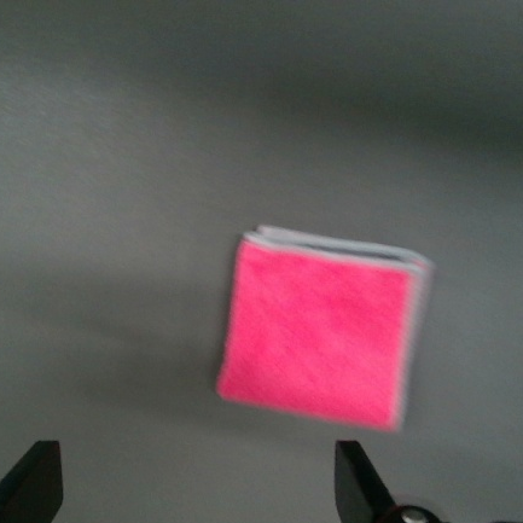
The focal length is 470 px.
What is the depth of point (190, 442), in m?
0.350
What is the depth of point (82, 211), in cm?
34.0
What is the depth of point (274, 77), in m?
0.311
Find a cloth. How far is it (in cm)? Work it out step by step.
Location: (323, 332)
Endpoints: (230, 310), (414, 344)
Apparent size = √((414 − 230)² + (344 − 310)²) = 187 px
Real size ≈ 12.7 cm
Depth = focal length × real size ÷ apparent size = 470 × 12.7 ÷ 187 = 31.9 cm
